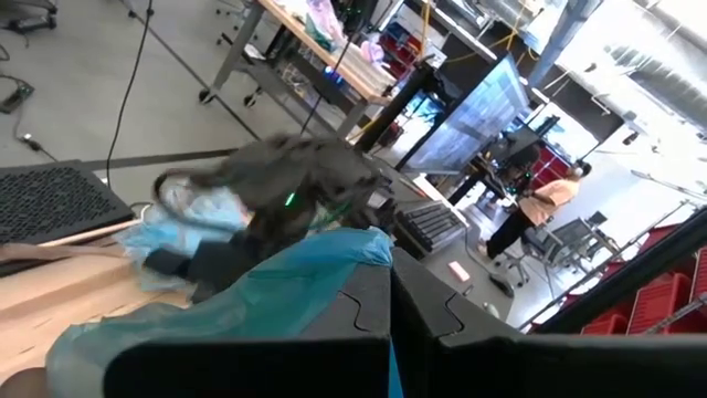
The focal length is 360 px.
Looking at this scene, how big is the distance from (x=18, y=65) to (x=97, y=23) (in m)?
1.162

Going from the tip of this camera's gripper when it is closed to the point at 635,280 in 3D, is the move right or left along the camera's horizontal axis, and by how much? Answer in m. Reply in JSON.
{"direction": "right", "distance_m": 0.454}

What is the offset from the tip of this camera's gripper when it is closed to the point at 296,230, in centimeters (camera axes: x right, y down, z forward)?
(-6.6, 0.7, 22.4)

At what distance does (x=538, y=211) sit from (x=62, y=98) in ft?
13.081

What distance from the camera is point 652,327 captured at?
1571 mm

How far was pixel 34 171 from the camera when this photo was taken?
950 millimetres

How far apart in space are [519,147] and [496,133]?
7.638 feet

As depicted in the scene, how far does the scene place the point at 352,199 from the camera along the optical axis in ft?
1.199

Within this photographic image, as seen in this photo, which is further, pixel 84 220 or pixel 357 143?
pixel 357 143

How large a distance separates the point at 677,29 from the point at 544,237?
2452 mm

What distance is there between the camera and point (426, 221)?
1188 mm

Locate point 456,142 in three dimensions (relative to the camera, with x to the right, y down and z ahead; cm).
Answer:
(33.9, -20.4, 121.0)

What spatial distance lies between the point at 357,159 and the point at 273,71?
3.425 m

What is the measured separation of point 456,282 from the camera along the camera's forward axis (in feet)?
4.056

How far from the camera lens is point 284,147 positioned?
0.304 meters

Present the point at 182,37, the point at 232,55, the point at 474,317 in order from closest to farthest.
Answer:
1. the point at 474,317
2. the point at 232,55
3. the point at 182,37

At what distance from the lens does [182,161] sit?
234.5 cm

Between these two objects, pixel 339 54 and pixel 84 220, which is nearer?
pixel 84 220

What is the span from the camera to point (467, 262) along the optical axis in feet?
4.724

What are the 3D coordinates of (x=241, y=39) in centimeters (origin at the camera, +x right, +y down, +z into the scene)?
(-96.8, -137.3, 299.3)

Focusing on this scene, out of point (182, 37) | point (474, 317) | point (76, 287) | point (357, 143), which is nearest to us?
point (474, 317)

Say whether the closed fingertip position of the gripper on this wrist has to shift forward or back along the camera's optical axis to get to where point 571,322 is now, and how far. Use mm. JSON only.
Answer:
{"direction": "forward", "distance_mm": 527}

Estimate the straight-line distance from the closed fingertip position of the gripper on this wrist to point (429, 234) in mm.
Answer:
1024

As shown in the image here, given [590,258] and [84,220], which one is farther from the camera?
[590,258]

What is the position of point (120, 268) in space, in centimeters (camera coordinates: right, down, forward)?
(-45.9, 12.8, 69.1)

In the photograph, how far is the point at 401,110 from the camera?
117.4 centimetres

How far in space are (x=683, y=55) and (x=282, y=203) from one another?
453.0cm
